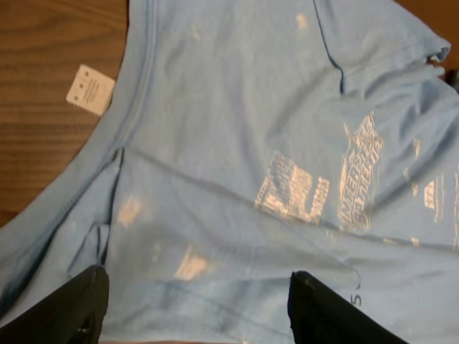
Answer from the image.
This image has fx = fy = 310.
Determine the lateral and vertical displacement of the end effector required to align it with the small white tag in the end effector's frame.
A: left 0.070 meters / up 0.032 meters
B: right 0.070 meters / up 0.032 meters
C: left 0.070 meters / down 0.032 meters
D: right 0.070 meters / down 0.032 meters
A
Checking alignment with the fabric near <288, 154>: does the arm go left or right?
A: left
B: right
B
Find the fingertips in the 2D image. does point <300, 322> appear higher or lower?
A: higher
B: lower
B
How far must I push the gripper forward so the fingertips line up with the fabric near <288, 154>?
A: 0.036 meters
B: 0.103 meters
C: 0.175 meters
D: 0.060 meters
C
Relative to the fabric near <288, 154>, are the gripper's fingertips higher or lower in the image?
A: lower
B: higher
A
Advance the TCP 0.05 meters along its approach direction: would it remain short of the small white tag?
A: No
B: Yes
B
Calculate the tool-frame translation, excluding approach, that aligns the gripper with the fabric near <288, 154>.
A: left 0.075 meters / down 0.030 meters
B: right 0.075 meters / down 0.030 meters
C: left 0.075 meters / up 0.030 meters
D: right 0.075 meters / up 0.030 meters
B
